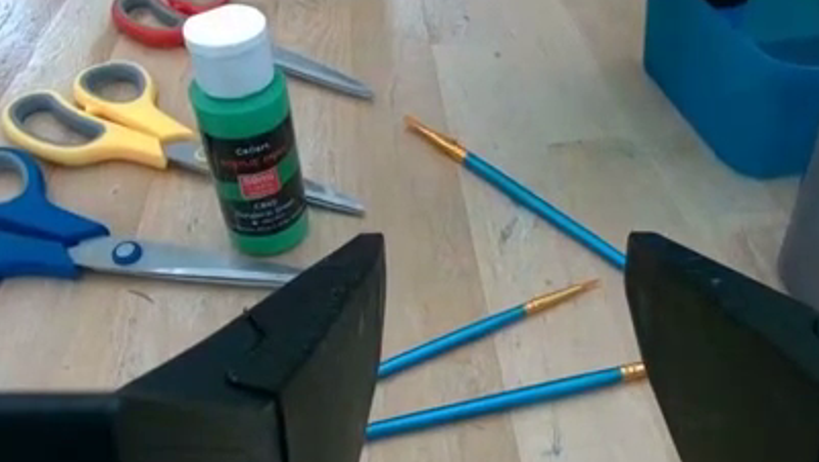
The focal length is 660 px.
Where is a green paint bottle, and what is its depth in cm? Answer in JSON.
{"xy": [239, 82], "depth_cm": 21.9}
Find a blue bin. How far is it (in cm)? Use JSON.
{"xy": [748, 76], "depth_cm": 28.1}
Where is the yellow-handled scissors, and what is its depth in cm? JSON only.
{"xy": [125, 131], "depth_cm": 31.5}
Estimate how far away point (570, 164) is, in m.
0.32
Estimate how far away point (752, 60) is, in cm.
27.5
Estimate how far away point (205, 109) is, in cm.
22.4
